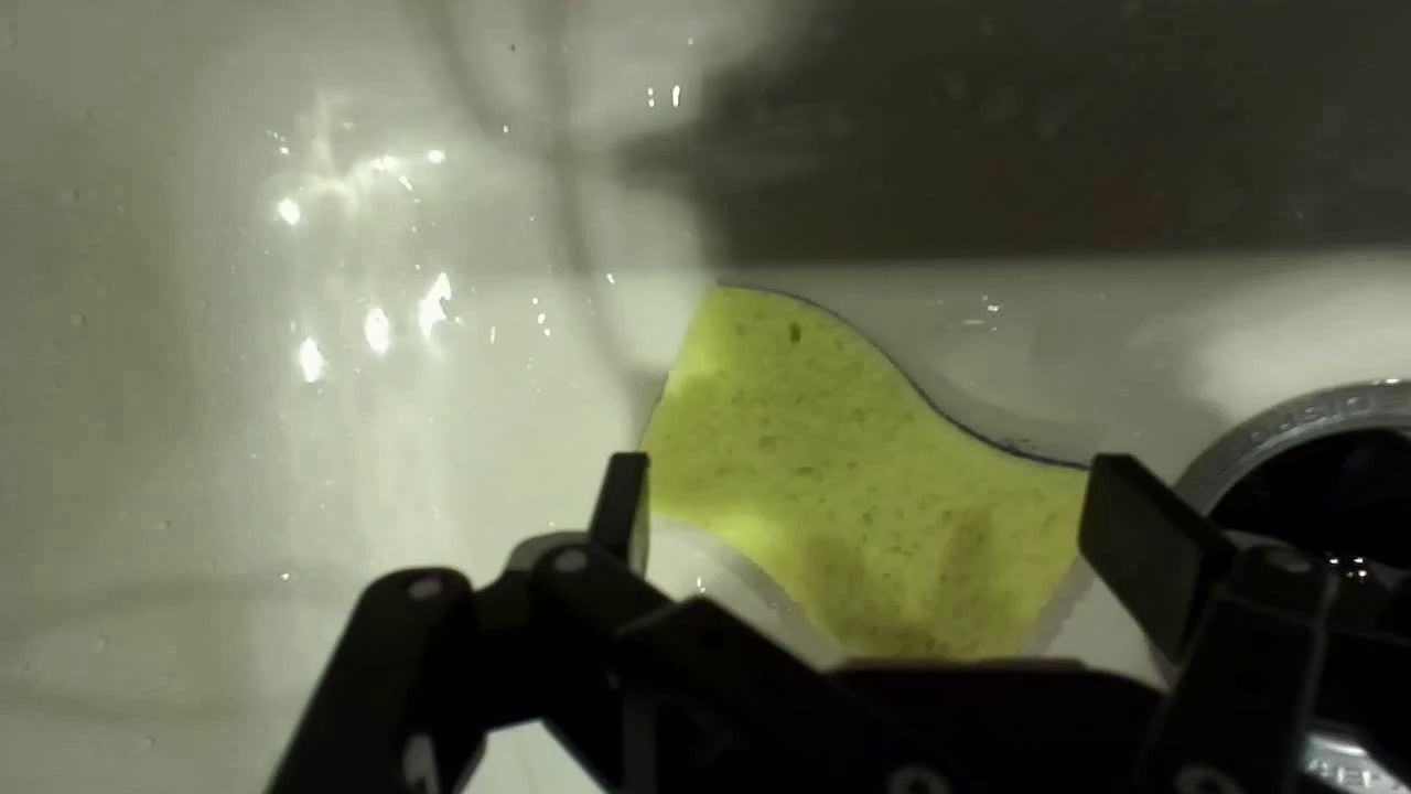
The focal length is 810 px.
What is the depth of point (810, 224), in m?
0.222
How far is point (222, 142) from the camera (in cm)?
25.7
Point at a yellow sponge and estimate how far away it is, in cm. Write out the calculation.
Pixel: (908, 527)
Endpoints: (669, 376), (1040, 609)
Apparent size = √((1040 − 669)² + (609 − 376)²) = 438 px
True size ≈ 12.1 cm
Distance = focal length × true size / apparent size = 810 × 12.1 / 438 = 22.4 cm
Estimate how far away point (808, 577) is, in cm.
23.6
